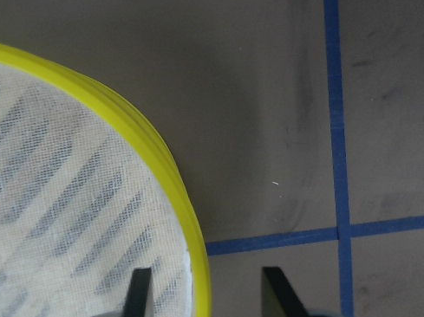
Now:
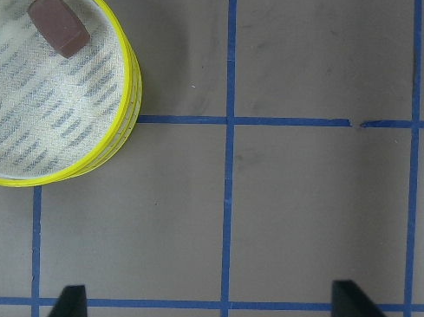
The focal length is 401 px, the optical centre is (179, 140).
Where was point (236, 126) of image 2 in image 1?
[354, 241]
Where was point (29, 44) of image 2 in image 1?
out of view
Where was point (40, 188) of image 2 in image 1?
out of view
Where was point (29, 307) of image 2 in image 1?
out of view
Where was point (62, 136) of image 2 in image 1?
out of view
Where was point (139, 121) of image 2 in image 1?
hidden
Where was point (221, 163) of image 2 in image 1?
[334, 303]
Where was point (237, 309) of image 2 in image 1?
out of view
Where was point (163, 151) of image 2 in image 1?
[234, 299]
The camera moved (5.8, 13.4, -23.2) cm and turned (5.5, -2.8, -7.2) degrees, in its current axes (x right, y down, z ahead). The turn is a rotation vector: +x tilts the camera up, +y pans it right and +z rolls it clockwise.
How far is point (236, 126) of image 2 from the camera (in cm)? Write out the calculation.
Same point in image 1: (354, 241)
Lens distortion: small
Without the rotation = (354, 241) rotated by (-5.5, 2.8, 7.2) degrees = (367, 310)
Parallax in y = 310 - 126 = 184 px
Pixels from centre = 310 - 140 = 170 px
Depth = (focal length * move down - pixels from centre * move ahead) / parallax = (401 * 13.4 - 170 * (-23.2)) / 184 = (5373.4 - (-3944)) / 184 = 9317.4 / 184 = 50.6 cm
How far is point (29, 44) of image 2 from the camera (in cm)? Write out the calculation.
Same point in image 1: out of view, so can't triangulate
Depth by eye ≈ 42.2 cm
